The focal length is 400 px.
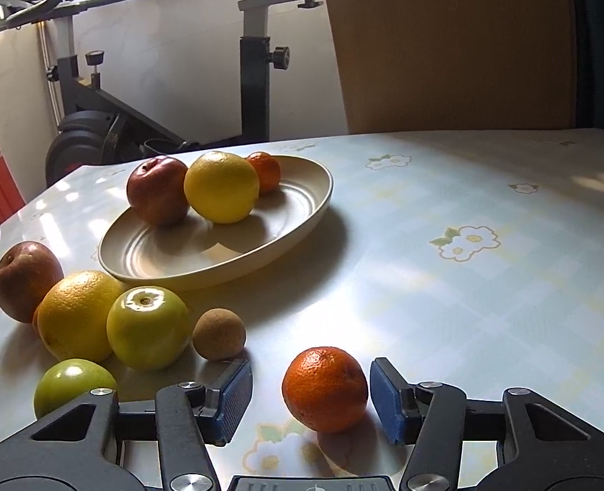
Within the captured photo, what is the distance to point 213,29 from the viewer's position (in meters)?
1.076

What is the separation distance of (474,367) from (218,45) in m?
1.195

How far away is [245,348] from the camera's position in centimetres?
21.4

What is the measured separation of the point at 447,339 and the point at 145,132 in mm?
1014

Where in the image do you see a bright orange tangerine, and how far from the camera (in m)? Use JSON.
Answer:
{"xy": [325, 397], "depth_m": 0.128}

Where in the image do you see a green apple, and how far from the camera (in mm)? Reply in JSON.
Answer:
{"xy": [146, 329], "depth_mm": 190}

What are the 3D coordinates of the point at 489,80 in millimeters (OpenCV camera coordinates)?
(238, -216, 445)

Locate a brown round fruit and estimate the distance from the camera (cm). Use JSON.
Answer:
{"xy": [219, 333], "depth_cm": 20.0}

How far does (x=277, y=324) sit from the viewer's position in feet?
0.741

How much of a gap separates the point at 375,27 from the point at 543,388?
1.493 ft

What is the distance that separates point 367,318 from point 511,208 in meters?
0.155

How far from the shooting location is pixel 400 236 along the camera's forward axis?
0.276 metres

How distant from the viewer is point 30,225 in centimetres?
49.4

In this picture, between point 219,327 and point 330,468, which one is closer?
point 330,468

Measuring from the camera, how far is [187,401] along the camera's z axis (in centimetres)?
8.7

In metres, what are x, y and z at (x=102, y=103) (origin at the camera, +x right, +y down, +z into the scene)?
(-0.559, -0.405, 0.982)

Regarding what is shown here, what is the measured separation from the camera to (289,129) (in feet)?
3.950

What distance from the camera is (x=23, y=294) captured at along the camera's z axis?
25.1 centimetres

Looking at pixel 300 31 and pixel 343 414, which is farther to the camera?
pixel 300 31

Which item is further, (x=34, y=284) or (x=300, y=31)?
(x=300, y=31)
